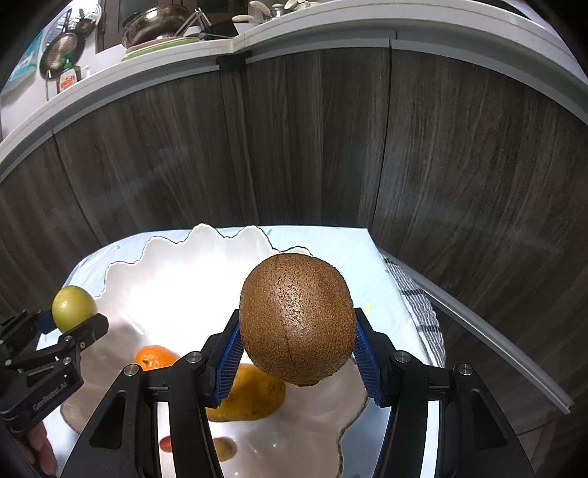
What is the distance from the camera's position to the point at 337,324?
0.087m

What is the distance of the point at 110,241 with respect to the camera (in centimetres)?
39.8

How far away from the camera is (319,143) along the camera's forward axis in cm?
34.7

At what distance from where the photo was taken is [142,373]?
62 mm

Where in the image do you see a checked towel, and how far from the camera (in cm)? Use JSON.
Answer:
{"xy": [422, 316], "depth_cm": 21.7}

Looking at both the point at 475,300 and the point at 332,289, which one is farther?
the point at 475,300

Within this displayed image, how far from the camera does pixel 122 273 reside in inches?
7.85

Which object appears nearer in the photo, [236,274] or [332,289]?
[332,289]

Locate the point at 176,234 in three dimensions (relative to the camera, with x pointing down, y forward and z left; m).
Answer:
(-0.031, 0.339, 0.202)

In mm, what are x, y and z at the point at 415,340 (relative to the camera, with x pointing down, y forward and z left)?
(85, 189, -115)

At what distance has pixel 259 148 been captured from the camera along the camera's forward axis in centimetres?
49.2

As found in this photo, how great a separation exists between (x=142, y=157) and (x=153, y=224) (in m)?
0.169

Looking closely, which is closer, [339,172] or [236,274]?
[236,274]

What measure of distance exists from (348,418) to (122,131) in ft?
1.810

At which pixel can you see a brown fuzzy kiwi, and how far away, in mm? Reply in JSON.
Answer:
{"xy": [296, 318], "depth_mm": 84}

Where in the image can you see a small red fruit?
(166, 443)

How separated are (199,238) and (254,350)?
17.8 centimetres

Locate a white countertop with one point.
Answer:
(330,26)

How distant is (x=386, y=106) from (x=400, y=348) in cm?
27.6

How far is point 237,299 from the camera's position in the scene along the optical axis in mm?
228

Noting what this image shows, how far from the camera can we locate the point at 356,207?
0.359 m
